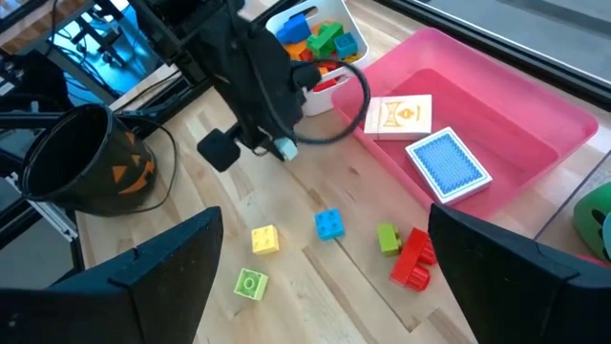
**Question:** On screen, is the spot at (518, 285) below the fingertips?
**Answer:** yes

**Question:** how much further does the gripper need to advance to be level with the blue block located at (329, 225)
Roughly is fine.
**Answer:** 0.26 meters

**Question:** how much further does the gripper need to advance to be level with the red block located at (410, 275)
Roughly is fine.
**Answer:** 0.18 meters

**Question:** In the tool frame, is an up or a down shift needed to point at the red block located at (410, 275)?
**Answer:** down

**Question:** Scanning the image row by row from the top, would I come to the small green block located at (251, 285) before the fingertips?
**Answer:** no

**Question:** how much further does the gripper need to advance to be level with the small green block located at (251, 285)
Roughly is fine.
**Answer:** 0.23 meters

